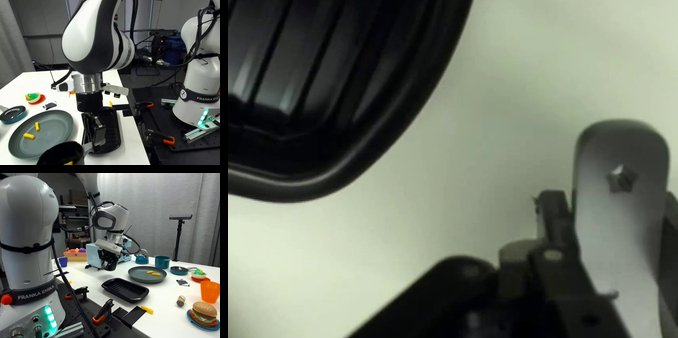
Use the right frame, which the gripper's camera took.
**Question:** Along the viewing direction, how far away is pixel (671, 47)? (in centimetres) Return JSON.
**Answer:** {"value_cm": 27.2}

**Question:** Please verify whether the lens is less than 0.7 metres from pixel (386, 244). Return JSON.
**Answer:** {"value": true}

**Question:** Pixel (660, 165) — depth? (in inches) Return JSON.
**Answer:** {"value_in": 5.9}

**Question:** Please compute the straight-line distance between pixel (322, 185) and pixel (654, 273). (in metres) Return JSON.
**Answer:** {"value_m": 0.130}

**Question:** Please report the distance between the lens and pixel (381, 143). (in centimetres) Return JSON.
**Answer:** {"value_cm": 22.5}

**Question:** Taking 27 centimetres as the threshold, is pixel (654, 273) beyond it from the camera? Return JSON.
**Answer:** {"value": false}

